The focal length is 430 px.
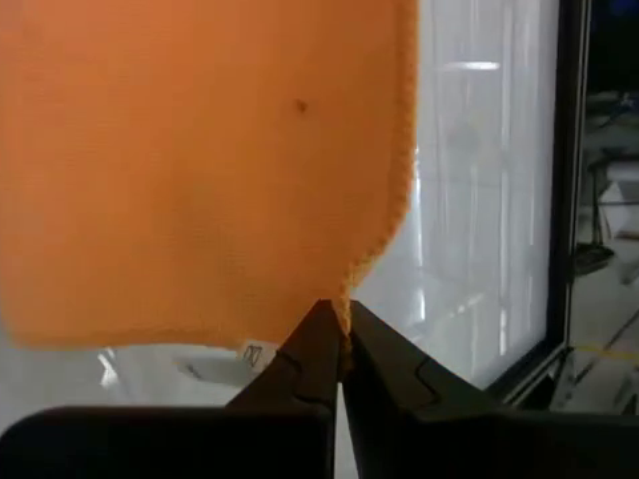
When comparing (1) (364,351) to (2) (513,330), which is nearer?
(1) (364,351)

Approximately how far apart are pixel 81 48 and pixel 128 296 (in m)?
0.08

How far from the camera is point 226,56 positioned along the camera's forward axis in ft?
0.50

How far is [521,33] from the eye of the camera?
1.112 feet

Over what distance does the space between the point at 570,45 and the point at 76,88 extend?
0.40 meters

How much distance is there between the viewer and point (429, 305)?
301mm

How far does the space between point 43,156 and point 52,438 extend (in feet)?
0.42

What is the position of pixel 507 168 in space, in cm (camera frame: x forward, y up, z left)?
(35.1, 5.7, -15.0)

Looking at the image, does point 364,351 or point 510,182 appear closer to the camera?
point 364,351

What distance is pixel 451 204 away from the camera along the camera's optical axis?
0.30 meters

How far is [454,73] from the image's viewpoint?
0.29 m

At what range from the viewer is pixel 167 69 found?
0.490 ft

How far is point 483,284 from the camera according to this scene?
0.35m

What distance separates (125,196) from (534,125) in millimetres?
347

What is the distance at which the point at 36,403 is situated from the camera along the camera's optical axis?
0.484 feet

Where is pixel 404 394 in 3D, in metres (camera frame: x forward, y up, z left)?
(0.063, -0.023, -0.012)

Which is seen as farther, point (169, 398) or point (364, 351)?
point (169, 398)

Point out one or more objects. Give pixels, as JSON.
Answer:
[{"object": "small white tag", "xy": [253, 353]}]
